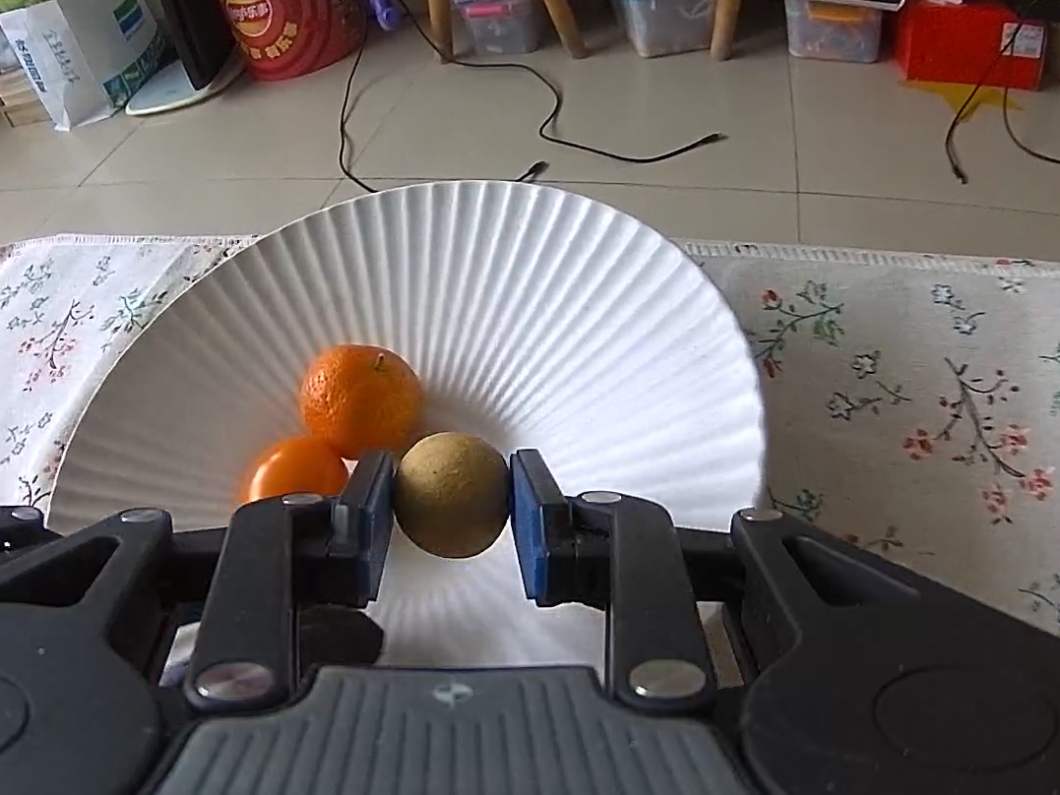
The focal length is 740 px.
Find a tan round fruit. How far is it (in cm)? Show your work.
Pixel: (453, 482)
Edges: (451, 433), (451, 557)
Apparent span = 557 - 433 = 124 px
Real span ≈ 2.3 cm
Distance = focal length × real span / apparent span = 740 × 2.3 / 124 = 13.7 cm
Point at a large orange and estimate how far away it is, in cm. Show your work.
Pixel: (359, 398)
Edges: (299, 401), (420, 401)
Apparent span = 420 - 299 = 121 px
Real span ≈ 3.6 cm
Distance = focal length × real span / apparent span = 740 × 3.6 / 121 = 22.0 cm
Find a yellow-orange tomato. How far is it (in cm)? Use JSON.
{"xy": [294, 464], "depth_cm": 20.1}
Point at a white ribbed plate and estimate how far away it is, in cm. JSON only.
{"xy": [551, 327], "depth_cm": 22.4}
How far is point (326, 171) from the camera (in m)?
1.024
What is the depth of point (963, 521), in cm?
16.7
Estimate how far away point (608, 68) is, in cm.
103.9
